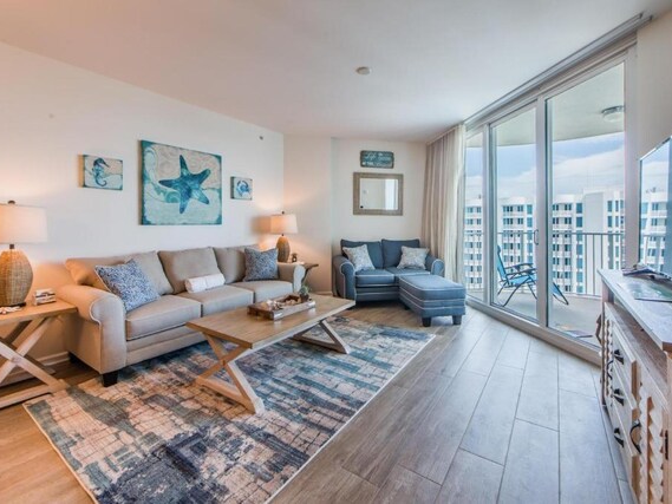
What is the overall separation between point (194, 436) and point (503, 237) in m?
3.98

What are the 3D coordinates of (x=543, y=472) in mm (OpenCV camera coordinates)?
(951, 1006, 1384)

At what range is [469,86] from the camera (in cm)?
304

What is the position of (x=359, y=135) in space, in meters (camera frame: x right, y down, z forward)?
(0.38, -1.79, 4.78)

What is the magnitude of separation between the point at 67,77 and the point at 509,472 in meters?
4.15

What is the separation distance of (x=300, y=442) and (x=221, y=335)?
2.61 feet

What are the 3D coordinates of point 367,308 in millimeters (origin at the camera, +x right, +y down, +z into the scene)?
(446, 769, 4238)

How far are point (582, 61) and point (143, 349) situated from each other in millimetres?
4185

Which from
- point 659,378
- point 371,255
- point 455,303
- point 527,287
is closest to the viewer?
point 659,378

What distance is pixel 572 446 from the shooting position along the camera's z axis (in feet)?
5.03

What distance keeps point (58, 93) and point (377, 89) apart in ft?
9.08

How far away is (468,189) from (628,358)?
3.36m

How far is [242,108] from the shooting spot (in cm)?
370

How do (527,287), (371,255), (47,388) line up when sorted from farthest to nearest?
1. (371,255)
2. (527,287)
3. (47,388)

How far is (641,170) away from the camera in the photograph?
6.03ft

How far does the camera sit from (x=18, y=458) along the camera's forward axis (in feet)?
5.31

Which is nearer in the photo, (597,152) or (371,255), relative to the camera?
(597,152)

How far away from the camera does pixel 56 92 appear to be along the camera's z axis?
2.68 metres

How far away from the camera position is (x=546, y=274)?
296 cm

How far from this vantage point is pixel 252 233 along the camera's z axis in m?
4.44

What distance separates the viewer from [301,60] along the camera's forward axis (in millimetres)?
2601

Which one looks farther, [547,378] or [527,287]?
[527,287]

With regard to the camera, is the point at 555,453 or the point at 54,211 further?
the point at 54,211
